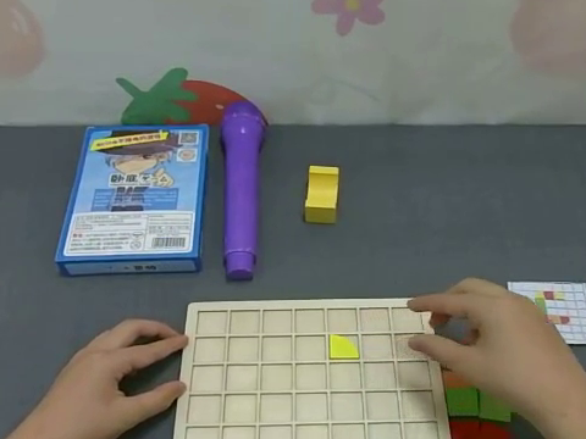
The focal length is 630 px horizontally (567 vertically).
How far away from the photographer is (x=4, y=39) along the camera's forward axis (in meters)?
0.654

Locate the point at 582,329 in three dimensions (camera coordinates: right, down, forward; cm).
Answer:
(26.3, 11.1, 55.4)

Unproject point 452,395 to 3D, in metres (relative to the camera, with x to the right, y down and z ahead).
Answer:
(0.134, 0.165, 0.514)

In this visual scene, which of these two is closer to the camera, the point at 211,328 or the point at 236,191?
the point at 211,328

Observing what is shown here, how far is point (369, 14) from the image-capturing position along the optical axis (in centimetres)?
62.2

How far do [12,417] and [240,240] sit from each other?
258 millimetres

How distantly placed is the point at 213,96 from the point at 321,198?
189 millimetres

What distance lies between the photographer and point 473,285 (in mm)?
479

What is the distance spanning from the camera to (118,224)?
0.611 metres

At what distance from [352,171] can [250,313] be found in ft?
0.705

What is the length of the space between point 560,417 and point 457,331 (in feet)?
0.394

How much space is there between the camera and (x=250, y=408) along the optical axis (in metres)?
0.515

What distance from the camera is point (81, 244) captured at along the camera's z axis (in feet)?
1.959

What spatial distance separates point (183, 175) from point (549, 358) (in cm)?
40.5

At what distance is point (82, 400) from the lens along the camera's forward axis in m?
0.453

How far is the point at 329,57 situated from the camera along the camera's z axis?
665mm

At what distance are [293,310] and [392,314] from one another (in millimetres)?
92

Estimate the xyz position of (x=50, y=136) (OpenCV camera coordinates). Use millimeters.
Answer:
(-294, -111, 784)

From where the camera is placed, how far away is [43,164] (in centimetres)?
73.5
